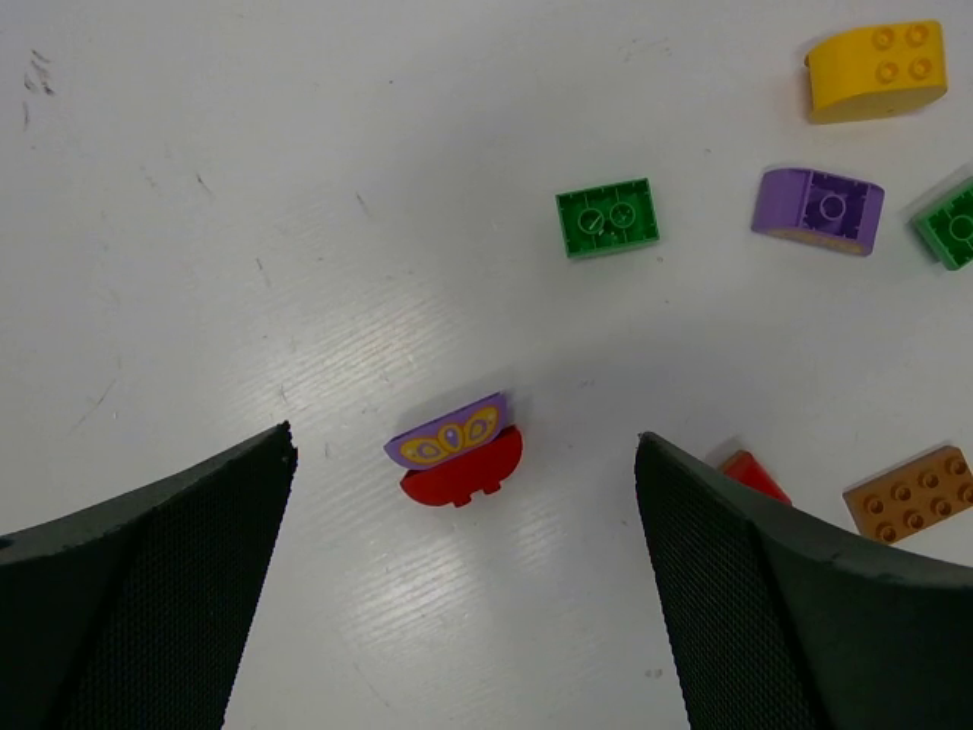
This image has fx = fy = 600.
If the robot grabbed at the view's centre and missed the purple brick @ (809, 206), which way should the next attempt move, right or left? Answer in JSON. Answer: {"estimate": "right"}
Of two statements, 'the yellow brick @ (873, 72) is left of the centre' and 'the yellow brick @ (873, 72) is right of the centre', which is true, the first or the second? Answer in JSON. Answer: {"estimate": "the second"}
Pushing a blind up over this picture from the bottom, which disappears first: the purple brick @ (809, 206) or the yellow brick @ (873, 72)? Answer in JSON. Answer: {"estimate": "the purple brick"}
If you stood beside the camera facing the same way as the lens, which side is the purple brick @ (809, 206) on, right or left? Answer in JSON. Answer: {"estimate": "right"}
